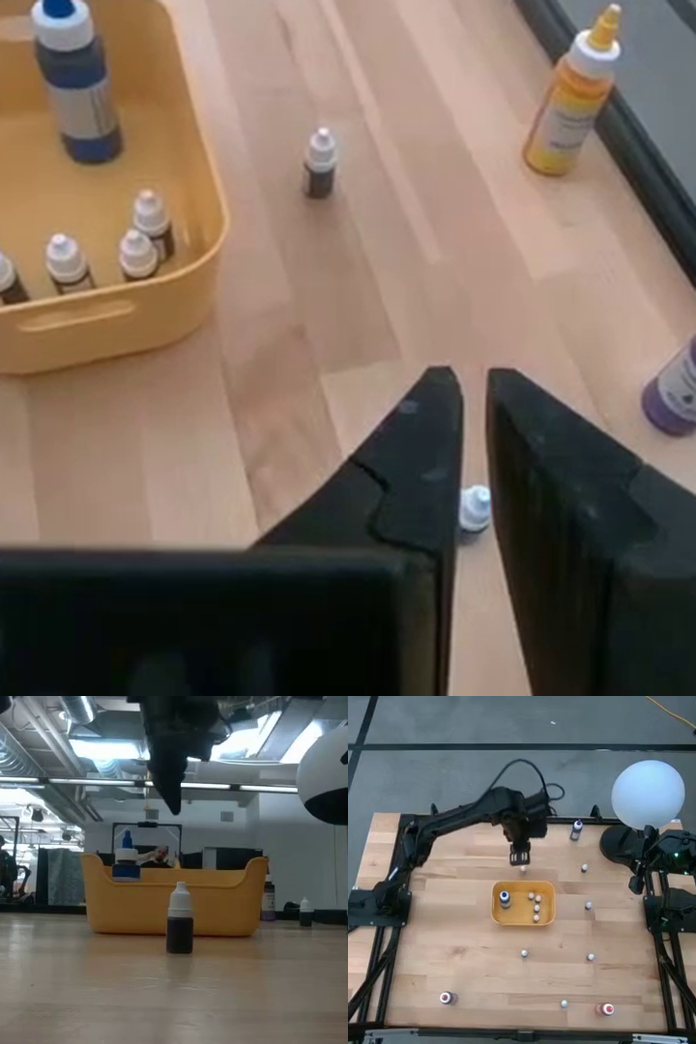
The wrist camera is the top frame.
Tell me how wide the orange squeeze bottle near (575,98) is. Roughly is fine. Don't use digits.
Four centimetres

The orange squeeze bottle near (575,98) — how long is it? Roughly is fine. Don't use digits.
Eleven centimetres

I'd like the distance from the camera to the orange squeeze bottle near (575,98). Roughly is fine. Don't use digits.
Forty-four centimetres

